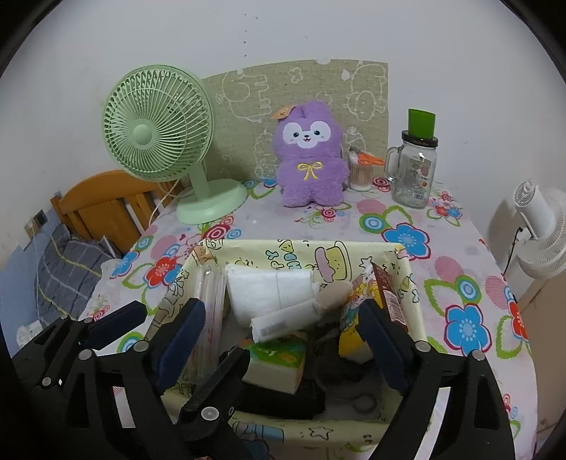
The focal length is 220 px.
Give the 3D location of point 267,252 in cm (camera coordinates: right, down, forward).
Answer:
(-1.2, 0.9, 19.9)

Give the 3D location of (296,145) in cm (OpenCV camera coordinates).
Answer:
(2.8, -17.9, 37.5)

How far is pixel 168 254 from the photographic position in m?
0.363

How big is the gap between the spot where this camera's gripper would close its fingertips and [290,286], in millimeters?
62

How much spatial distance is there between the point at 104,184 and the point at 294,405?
0.850 meters

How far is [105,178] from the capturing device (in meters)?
0.556

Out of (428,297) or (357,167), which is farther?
(357,167)

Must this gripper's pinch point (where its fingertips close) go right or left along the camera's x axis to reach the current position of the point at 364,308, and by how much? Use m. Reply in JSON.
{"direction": "right", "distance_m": 0.043}

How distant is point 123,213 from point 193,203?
457 millimetres

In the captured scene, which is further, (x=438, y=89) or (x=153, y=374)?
(x=438, y=89)

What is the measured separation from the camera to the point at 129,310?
4.85 inches

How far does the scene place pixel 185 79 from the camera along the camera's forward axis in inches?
8.97

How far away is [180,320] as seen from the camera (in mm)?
90

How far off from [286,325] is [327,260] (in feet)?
0.224

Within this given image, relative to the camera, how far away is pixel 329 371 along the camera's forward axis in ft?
0.497

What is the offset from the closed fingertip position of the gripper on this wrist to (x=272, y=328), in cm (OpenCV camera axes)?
(-0.8, 3.0, 3.0)

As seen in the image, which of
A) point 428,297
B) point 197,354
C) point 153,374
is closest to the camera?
point 153,374

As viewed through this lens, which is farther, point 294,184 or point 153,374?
point 294,184

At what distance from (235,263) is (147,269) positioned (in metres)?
0.233

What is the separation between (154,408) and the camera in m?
0.042

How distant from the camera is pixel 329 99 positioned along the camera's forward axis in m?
0.391

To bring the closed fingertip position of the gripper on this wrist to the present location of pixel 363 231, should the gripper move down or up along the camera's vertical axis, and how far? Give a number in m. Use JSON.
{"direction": "up", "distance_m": 0.054}

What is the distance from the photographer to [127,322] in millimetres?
120

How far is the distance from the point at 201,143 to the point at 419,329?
14.38 inches

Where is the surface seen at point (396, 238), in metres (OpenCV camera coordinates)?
(0.184, -0.007, 0.315)

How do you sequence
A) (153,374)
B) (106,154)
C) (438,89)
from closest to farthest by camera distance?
1. (153,374)
2. (438,89)
3. (106,154)

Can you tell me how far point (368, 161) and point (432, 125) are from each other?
5.84 inches
